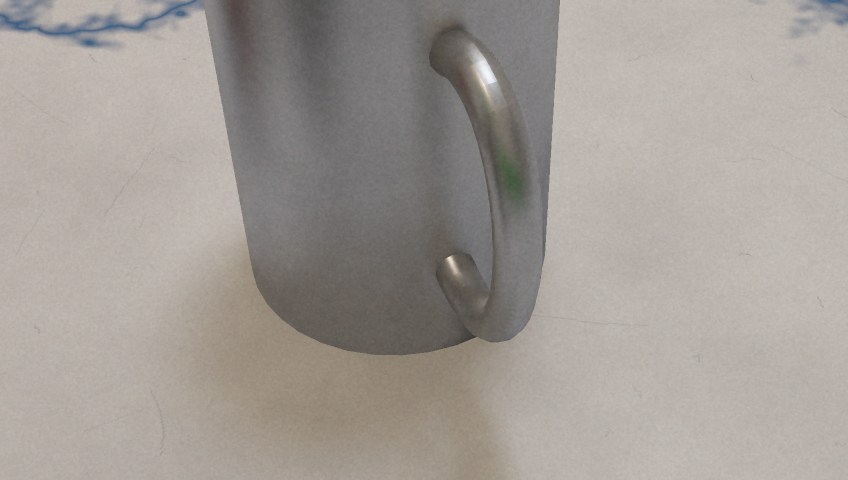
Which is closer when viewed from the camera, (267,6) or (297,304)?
(267,6)

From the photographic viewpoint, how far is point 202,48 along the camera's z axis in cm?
39.2

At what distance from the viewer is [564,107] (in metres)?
0.362

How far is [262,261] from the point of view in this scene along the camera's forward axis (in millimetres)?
291

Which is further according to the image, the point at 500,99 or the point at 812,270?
the point at 812,270

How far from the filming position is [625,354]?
28.7 cm

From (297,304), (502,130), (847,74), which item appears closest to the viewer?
(502,130)

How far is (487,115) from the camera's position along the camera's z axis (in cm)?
21.3

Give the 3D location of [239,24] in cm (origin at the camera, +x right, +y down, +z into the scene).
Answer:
(-3.8, -4.4, 23.6)

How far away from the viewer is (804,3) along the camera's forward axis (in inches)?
15.81

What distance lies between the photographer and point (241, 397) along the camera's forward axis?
280 mm

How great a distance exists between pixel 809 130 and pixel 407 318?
14.9 cm

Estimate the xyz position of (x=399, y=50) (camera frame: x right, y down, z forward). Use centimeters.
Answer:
(-0.5, -3.7, 22.8)

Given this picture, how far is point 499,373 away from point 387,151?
70 mm

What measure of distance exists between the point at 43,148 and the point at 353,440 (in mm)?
151

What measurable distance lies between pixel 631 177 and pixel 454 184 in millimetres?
98

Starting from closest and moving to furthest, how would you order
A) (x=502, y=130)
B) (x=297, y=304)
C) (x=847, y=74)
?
(x=502, y=130) < (x=297, y=304) < (x=847, y=74)

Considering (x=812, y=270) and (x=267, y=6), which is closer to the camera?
(x=267, y=6)

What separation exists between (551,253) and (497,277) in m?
0.087

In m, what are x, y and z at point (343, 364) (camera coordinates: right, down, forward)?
(-0.020, 0.031, 0.287)

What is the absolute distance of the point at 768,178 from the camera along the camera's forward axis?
334mm

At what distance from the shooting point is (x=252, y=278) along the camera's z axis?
1.018 ft
